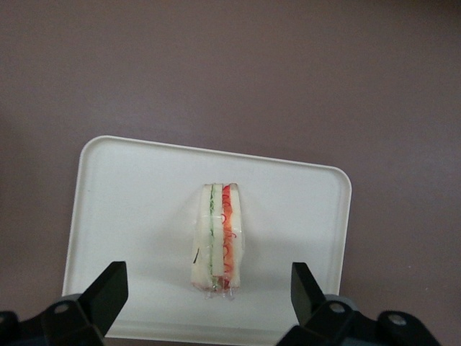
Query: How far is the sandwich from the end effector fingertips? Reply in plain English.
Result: About 6.9 in straight-line.
